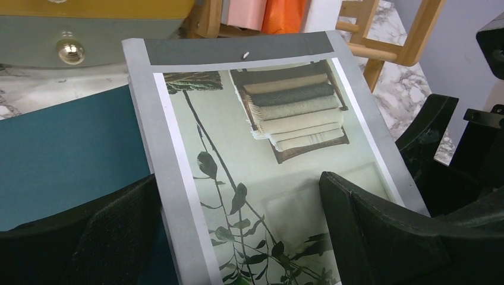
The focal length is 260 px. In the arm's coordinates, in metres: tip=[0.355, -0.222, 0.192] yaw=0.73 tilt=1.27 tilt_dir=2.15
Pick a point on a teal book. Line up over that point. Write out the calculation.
Teal book: pixel (65, 160)
Spot straight below the gripper: (241, 177)
Gap right in the picture ≈ -0.090 m
Gap up in the picture ≈ 0.006 m
Picture right, in the arm's axes = (cos(yaw), sin(yaw)) = (cos(0.73), sin(0.73)) = (0.745, 0.667)
Picture up, in the arm's axes = (-sin(yaw), cos(yaw)) = (-0.667, 0.745)
Move = gap right × picture right + gap up × picture up = -0.090 × (0.745, 0.667) + 0.006 × (-0.667, 0.745) = (-0.071, -0.056) m
Goal = tip + move = (0.355, -0.222) + (-0.071, -0.056) = (0.284, -0.278) m
Distance to move = √((-0.071)² + (-0.056)²) = 0.090 m
Lined up before the move (within 0.02 m)? 0.090 ≥ 0.02, so no
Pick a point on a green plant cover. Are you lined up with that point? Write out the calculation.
Green plant cover: pixel (267, 148)
Spot straight below the gripper: (241, 177)
Gap right in the picture ≈ 0.013 m
Gap up in the picture ≈ 0.017 m
Picture right, in the arm's axes = (cos(yaw), sin(yaw)) = (cos(0.73), sin(0.73)) = (0.745, 0.667)
Picture up, in the arm's axes = (-sin(yaw), cos(yaw)) = (-0.667, 0.745)
Move = gap right × picture right + gap up × picture up = 0.013 × (0.745, 0.667) + 0.017 × (-0.667, 0.745) = (-0.002, 0.021) m
Goal = tip + move = (0.355, -0.222) + (-0.002, 0.021) = (0.353, -0.201) m
Distance to move = √((-0.002)² + 0.021²) = 0.021 m
Lined up (within 0.02 m)? 0.021 ≥ 0.02, so no
